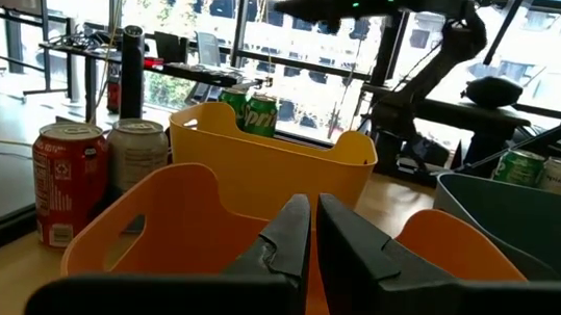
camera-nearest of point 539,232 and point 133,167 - point 133,167
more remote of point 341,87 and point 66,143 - point 341,87
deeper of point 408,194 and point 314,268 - point 408,194
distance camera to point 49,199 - 318 millimeters
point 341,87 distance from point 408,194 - 2789 millimeters
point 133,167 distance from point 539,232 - 521 millimeters
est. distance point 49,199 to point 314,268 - 269 millimeters
